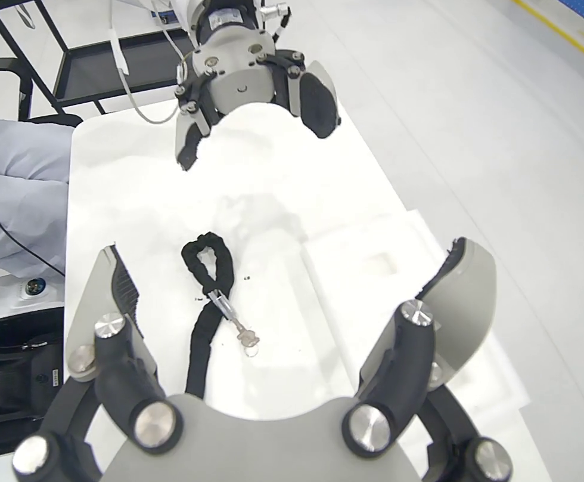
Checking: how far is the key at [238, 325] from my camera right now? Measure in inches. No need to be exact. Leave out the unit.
17
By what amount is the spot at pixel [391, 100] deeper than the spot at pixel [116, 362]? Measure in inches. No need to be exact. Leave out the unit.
58
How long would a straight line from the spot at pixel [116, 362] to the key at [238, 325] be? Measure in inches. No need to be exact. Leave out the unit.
14
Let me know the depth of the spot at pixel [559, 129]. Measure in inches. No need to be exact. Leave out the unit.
60
